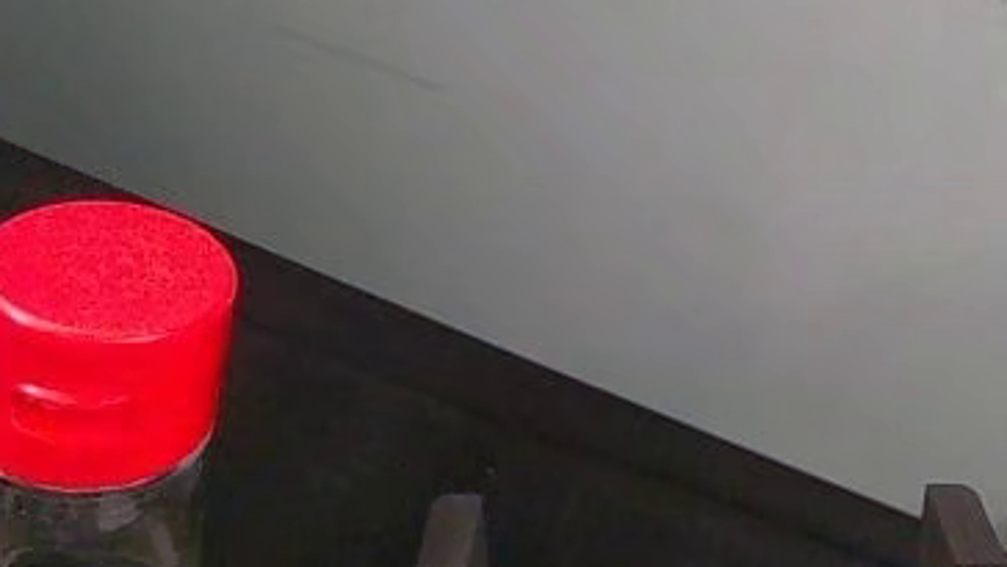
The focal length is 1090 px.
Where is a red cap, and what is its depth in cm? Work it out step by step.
Position in the image: (98, 300)
Opposite edges: (79, 491), (112, 203)
Size in pixels = √((112 - 79)² + (491 - 203)²) = 290 px
Actual size ≈ 3.5 cm
Depth = focal length × actual size / size in pixels = 1090 × 3.5 / 290 = 13.2 cm
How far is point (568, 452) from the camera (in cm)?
37.7
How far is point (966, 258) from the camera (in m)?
0.680
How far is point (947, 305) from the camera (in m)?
0.694
